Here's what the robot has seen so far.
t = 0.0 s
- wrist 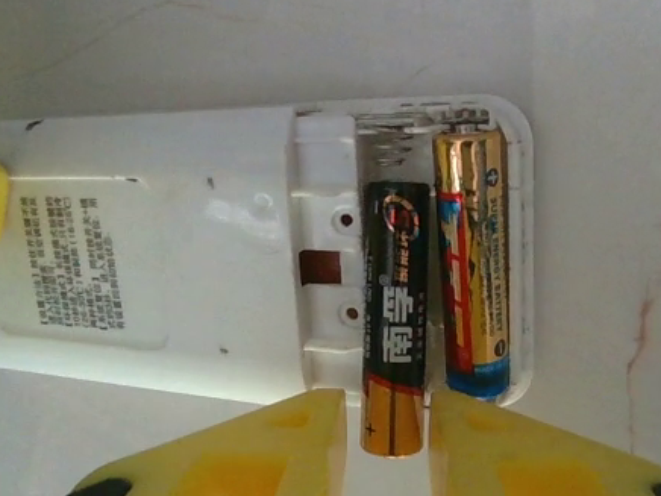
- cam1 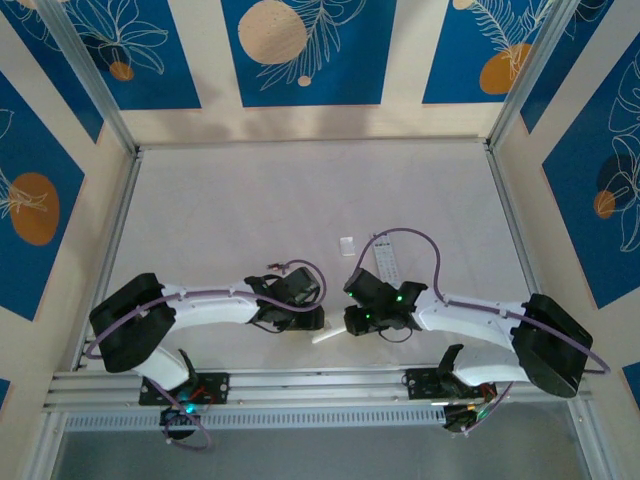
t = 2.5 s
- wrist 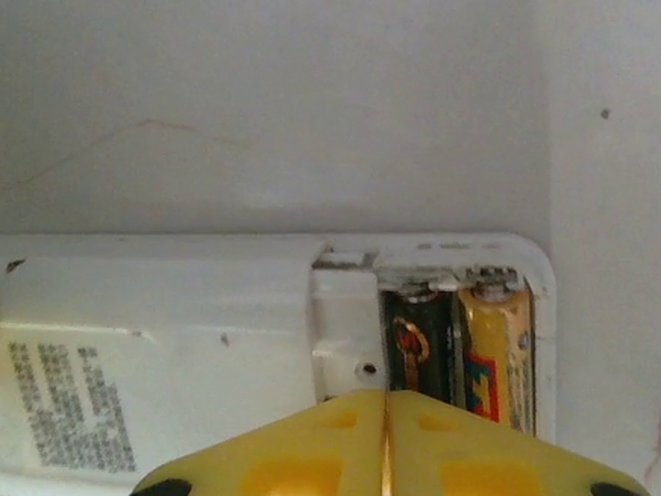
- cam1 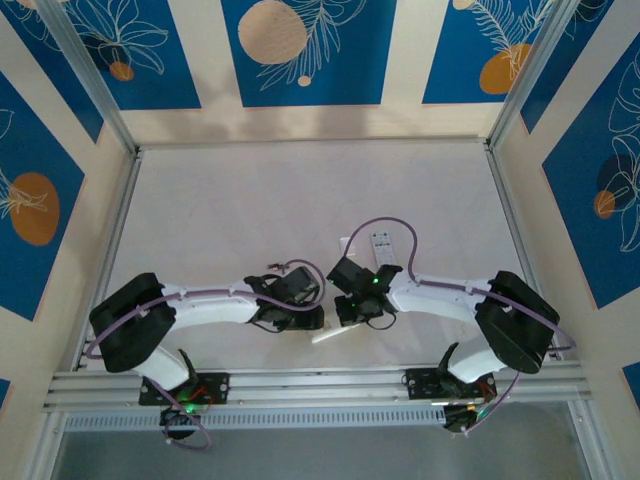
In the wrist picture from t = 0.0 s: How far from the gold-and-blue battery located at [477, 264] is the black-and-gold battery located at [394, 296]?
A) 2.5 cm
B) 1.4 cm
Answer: B
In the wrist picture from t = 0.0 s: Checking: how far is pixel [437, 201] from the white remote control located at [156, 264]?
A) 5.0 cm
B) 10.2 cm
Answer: A
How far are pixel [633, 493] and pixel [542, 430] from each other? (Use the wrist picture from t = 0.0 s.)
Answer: 1.5 cm.
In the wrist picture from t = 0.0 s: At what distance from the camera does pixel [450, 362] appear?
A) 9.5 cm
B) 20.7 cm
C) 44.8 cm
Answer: A
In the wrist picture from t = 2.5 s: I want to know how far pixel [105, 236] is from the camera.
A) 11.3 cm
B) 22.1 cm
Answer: A
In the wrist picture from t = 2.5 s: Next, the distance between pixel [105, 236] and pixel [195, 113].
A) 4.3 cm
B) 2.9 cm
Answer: B
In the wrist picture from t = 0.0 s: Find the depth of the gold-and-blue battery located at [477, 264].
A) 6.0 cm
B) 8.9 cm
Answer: B
